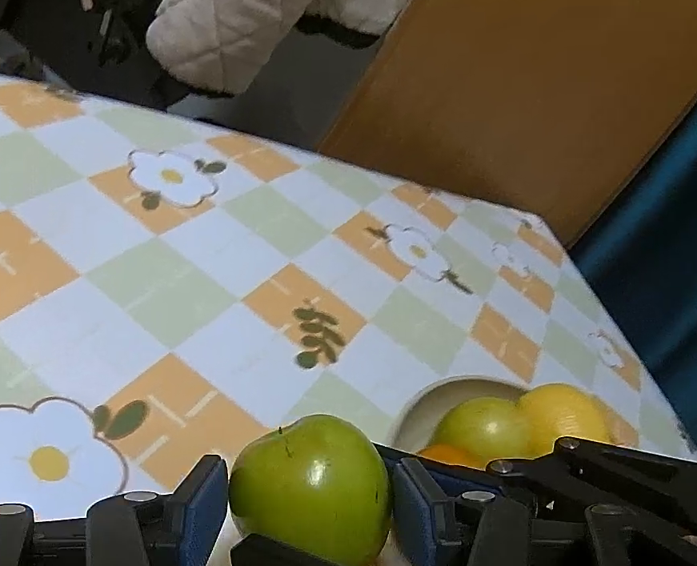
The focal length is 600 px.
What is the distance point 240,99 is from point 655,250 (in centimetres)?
81.1

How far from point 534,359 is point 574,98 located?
326 millimetres

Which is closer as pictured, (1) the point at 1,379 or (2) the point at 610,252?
(1) the point at 1,379

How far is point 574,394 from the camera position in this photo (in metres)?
0.289

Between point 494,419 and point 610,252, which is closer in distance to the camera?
point 494,419

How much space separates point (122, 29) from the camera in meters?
0.850

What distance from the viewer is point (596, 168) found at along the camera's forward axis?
0.633m

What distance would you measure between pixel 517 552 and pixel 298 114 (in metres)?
1.082

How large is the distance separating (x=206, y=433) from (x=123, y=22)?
32.30 inches

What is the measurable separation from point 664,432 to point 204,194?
411mm

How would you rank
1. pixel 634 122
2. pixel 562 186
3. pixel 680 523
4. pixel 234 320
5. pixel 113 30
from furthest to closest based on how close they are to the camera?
pixel 113 30, pixel 562 186, pixel 634 122, pixel 234 320, pixel 680 523

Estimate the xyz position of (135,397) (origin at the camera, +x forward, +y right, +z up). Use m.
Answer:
(0.225, -0.084, -0.045)

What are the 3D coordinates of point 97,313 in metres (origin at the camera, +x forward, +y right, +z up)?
(0.243, -0.108, -0.012)

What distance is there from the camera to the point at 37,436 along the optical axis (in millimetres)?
188

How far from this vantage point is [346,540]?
13.8 cm

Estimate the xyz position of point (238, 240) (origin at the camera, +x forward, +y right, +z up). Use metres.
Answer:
(0.333, -0.062, 0.024)

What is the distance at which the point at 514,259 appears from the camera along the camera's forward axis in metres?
0.526

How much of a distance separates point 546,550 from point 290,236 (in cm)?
28.8

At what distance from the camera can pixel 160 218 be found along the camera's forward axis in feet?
1.024

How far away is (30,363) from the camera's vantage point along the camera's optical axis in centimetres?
20.7

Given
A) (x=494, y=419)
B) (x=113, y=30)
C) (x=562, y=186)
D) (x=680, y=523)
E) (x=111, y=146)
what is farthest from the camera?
(x=113, y=30)

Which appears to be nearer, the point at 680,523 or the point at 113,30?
the point at 680,523

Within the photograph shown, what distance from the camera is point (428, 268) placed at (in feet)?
1.389
